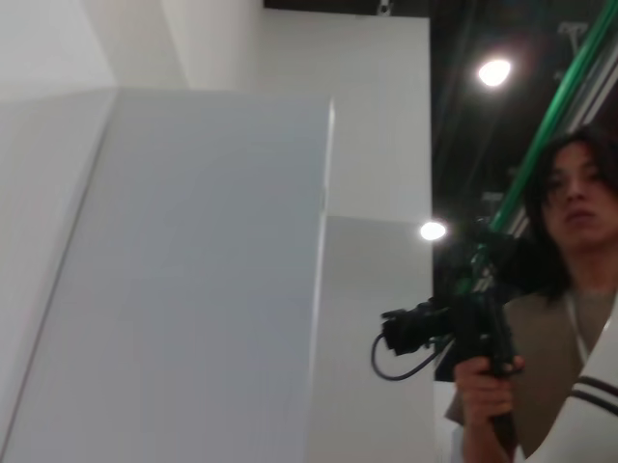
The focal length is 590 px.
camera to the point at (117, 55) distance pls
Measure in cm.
104.1cm

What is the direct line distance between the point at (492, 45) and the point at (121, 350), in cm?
358.1cm

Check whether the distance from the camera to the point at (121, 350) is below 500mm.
no

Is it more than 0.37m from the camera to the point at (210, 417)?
yes

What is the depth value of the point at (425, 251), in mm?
1824mm

